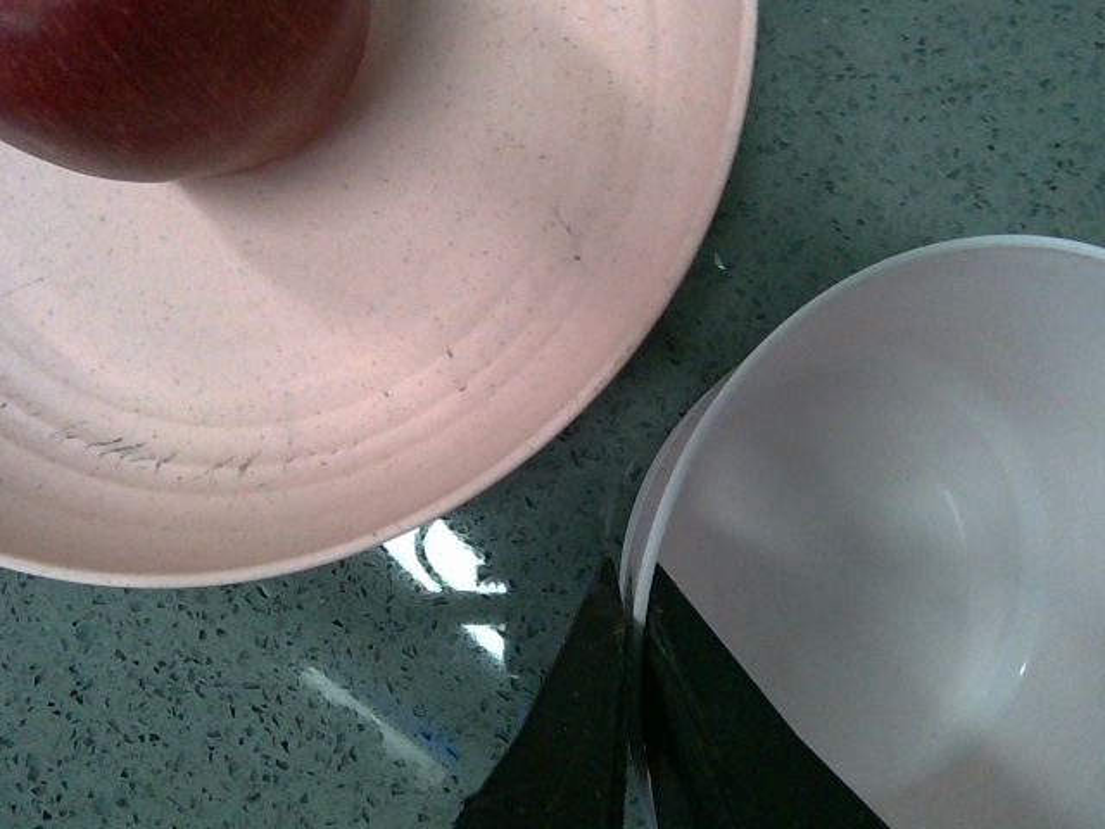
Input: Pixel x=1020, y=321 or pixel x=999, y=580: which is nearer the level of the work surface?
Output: It's pixel x=999, y=580.
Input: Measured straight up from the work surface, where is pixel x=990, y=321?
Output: Its height is 1.2 inches.
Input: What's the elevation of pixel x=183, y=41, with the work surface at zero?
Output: It's 2.7 inches up.
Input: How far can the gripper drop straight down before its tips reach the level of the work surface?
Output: I'd estimate 2.0 inches.
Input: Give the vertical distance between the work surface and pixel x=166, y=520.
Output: Its height is 0.7 inches.
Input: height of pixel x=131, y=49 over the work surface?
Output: Its height is 2.8 inches.
